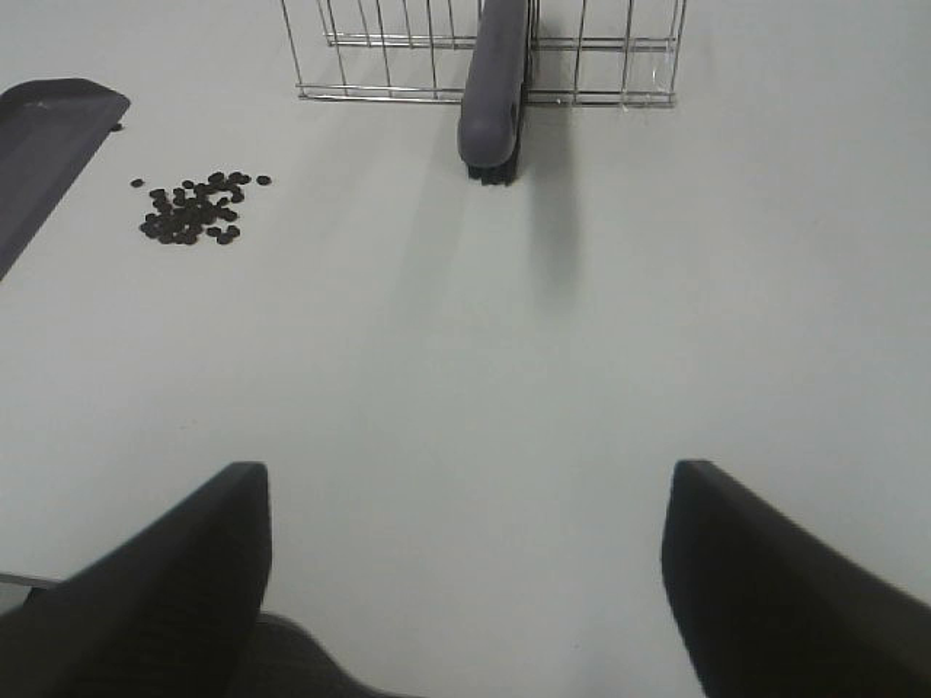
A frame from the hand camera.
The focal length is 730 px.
remaining end effector advance to the rounded dark grey housing at (300,666) = 14.8 centimeters.
sideways alignment to the rounded dark grey housing at (300,666) = Left 7.0 centimeters.
